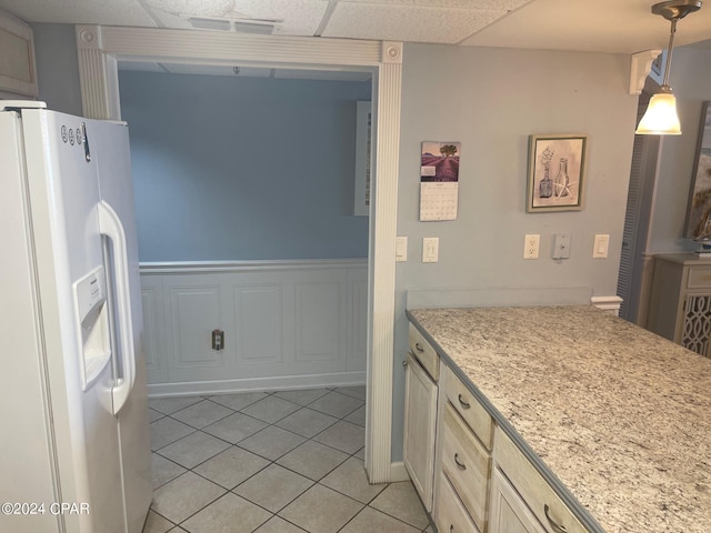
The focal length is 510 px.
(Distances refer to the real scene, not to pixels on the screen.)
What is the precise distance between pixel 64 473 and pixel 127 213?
1009 mm

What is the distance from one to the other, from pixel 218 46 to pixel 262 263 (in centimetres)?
169

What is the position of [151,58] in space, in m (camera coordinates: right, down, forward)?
(-0.89, -0.91, 2.24)

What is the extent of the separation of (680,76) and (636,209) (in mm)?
988

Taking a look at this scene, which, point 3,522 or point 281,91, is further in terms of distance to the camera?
point 281,91

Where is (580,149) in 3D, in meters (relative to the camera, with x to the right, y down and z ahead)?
(1.10, -0.57, 2.50)

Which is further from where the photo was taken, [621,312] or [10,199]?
[621,312]

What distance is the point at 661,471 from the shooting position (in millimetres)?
1185

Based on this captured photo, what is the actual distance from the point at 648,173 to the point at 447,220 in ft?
7.61

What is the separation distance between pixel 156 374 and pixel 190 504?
1.33 meters

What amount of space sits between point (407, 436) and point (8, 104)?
213 centimetres

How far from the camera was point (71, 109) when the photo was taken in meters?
2.17

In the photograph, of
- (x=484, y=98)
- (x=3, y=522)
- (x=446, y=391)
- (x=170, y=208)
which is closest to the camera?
(x=3, y=522)

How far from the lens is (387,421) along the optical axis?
8.73ft

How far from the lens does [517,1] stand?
5.59 ft

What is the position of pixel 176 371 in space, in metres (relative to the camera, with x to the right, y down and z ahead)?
(-1.27, 0.74, 3.63)

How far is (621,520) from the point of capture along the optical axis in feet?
3.36

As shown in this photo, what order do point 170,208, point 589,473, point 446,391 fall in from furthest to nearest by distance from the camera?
1. point 170,208
2. point 446,391
3. point 589,473

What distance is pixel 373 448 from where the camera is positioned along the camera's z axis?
266cm

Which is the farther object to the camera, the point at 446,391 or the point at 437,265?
the point at 437,265

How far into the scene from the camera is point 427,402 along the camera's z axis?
223cm

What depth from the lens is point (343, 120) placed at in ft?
12.0

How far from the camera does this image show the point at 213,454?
115 inches
